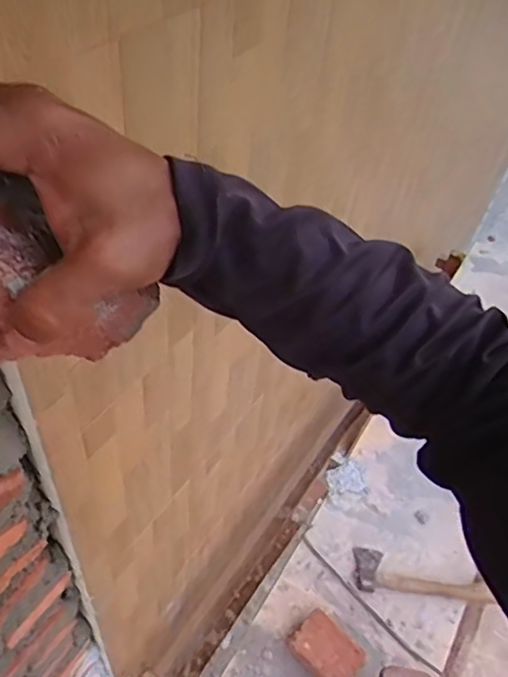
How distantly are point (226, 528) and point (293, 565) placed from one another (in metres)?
0.186

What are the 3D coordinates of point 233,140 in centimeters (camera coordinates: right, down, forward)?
(-2.2, -21.4, 61.4)

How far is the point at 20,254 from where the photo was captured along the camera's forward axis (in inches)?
9.07

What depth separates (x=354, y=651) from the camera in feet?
4.159

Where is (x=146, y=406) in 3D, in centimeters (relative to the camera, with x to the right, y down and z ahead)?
(-14.1, 8.9, 75.8)

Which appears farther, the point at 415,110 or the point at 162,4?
the point at 415,110

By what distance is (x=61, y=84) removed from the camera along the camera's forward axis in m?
0.384

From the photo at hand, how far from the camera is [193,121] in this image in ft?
1.756

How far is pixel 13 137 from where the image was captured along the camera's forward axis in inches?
8.37

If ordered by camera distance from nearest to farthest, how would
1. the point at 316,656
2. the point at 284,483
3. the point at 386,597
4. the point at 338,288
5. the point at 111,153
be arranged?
the point at 111,153, the point at 338,288, the point at 316,656, the point at 386,597, the point at 284,483

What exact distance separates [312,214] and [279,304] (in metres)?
0.050

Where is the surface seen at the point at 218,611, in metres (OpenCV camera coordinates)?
(-0.107, 0.801, 1.732)

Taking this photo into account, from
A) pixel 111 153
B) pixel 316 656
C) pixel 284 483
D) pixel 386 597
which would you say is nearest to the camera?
pixel 111 153

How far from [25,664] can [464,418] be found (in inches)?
32.06

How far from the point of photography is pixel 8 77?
1.140 ft

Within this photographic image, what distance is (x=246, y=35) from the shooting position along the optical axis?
1.783 feet

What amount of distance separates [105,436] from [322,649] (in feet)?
2.787

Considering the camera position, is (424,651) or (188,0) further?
(424,651)

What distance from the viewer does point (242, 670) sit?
1281mm

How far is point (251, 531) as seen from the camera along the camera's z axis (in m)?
1.969

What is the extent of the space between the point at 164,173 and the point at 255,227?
0.152 feet

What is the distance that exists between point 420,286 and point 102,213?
0.579ft

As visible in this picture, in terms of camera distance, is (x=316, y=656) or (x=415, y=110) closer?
(x=415, y=110)
